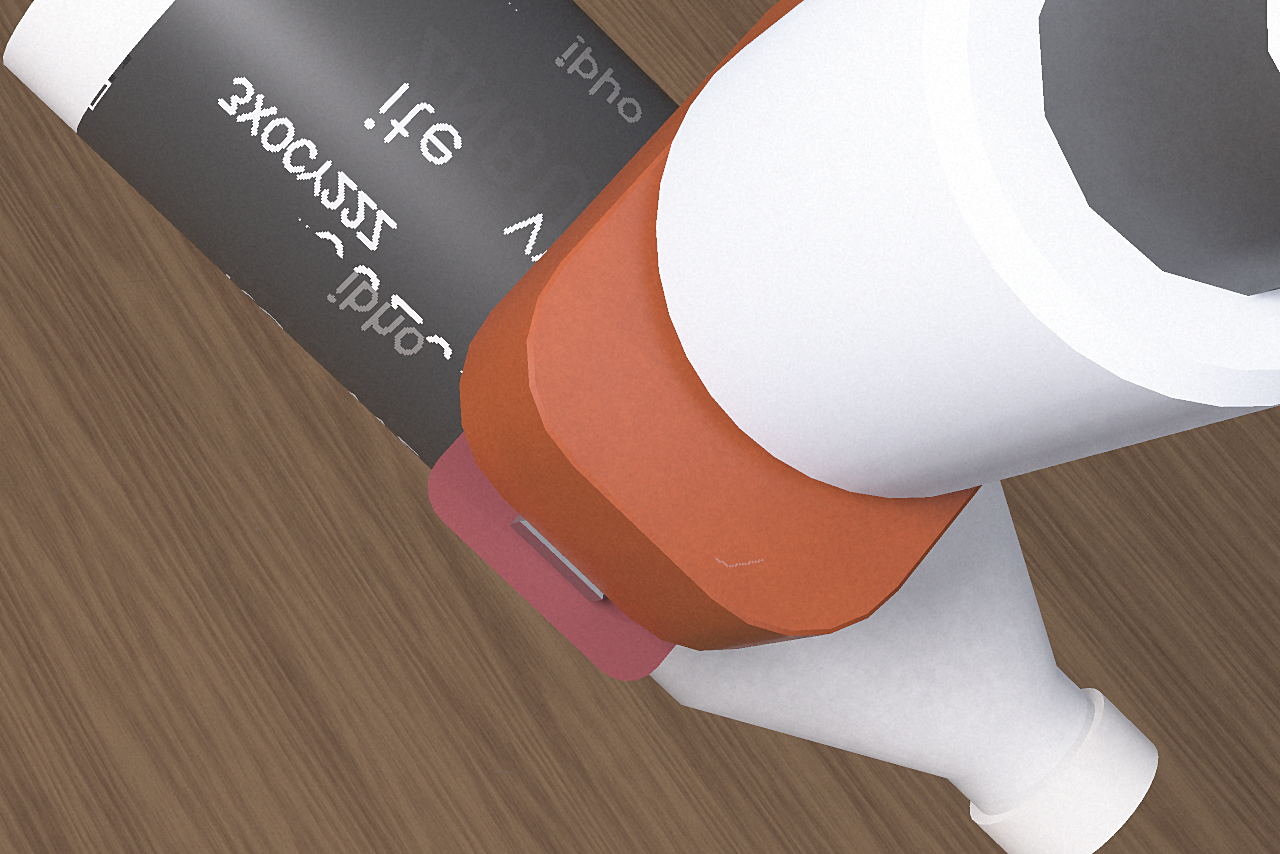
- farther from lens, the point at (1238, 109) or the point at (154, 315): The point at (154, 315).
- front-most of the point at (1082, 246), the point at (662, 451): The point at (1082, 246).
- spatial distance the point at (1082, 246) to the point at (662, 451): 0.080 m.
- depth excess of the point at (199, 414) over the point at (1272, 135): 1.220 m.
